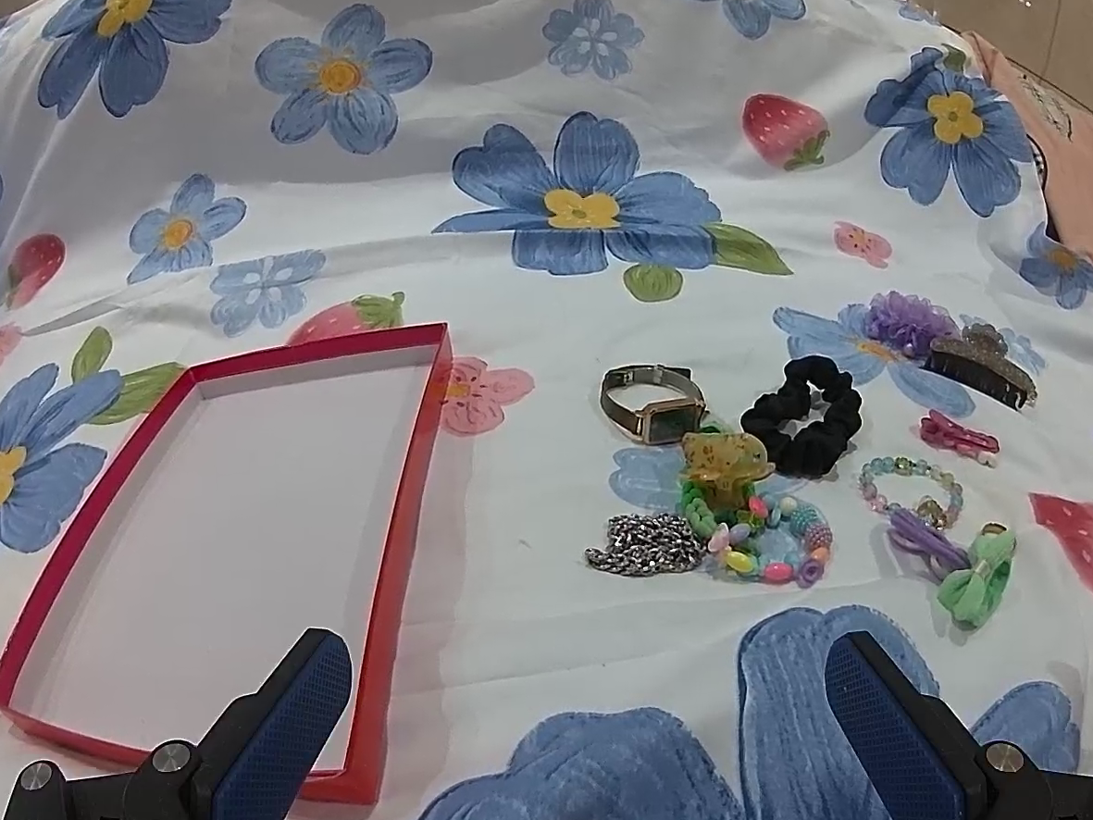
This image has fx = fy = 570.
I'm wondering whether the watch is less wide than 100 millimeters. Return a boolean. True
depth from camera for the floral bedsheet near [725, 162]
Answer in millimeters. 582
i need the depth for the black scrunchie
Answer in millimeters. 287
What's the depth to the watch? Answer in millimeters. 307
